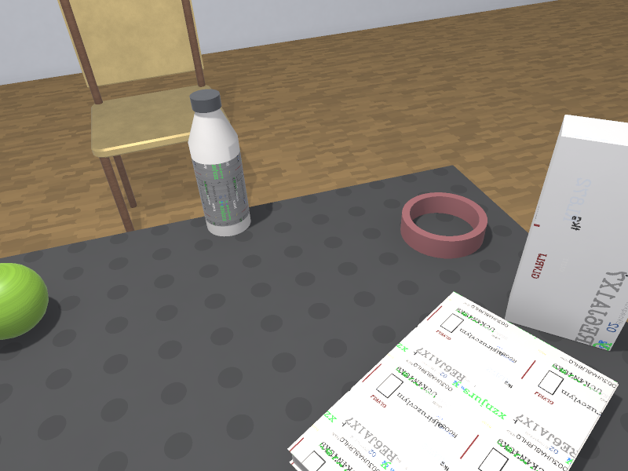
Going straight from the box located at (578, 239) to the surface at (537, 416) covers 135 millimeters.
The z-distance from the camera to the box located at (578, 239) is 358 millimeters.
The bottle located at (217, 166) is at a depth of 496 millimeters.
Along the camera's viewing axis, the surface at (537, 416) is 340 millimeters out.
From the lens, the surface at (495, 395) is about 355 millimeters away.
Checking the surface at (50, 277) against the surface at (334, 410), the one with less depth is the surface at (334, 410).
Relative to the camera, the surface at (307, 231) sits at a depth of 556 millimeters.
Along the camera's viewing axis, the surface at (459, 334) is 401 millimeters out.
